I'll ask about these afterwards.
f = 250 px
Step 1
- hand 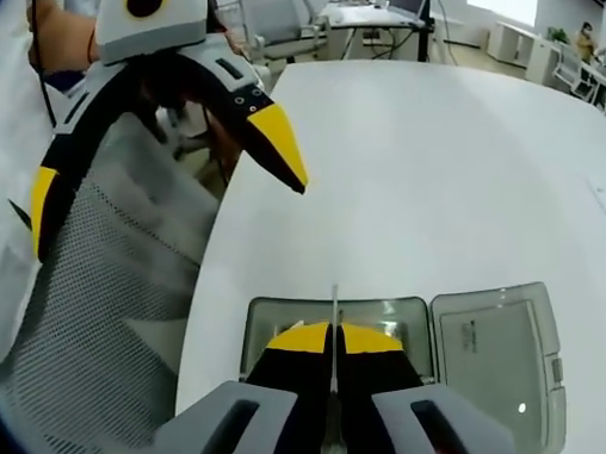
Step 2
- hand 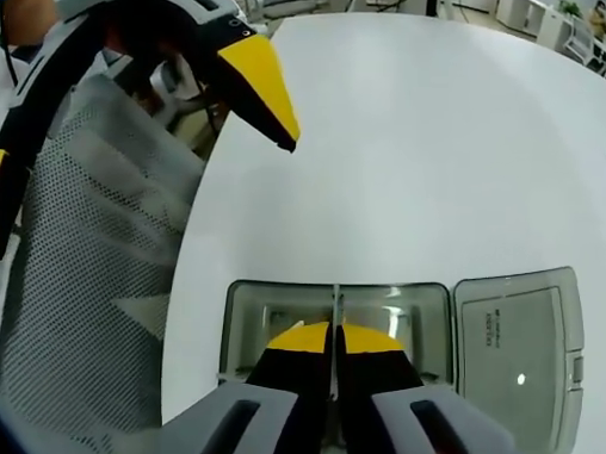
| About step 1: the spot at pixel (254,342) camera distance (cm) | 15.2 |
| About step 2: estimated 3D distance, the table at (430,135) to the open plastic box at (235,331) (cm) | 23.9 |
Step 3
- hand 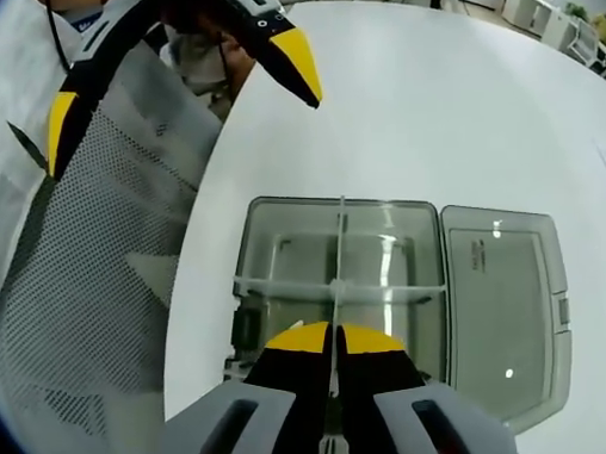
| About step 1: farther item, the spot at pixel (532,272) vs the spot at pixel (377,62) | spot at pixel (377,62) |
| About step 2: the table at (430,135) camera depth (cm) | 21.7 |
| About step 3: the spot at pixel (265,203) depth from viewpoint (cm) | 15.7 |
